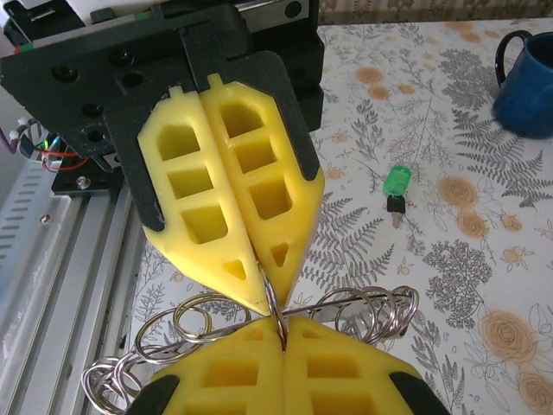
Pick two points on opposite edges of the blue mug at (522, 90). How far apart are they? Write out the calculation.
Physical size ≈ 12.0 cm
Edges: (522, 30), (522, 136)
Apparent size = 136 - 30 = 106 px
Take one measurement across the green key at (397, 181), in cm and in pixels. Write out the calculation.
Physical size ≈ 2.2 cm
Edges: (387, 177), (407, 185)
Apparent size = sqrt((407 - 387)^2 + (185 - 177)^2) = 22 px
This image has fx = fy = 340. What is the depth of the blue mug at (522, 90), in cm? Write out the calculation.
Distance from the camera = focal length * physical size / apparent size = 340 * 12.0 / 106 = 38.5 cm
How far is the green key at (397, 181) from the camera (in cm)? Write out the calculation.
Distance from the camera = focal length * physical size / apparent size = 340 * 2.2 / 22 = 34.0 cm
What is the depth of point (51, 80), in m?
0.096
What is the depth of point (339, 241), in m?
0.321
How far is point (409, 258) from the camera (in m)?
0.310
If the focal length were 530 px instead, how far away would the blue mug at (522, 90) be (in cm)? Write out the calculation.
Distance from the camera = focal length * physical size / apparent size = 530 * 12.0 / 106 = 60.0 cm
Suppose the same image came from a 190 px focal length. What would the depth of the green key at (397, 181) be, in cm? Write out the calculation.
Distance from the camera = focal length * physical size / apparent size = 190 * 2.2 / 22 = 19.0 cm
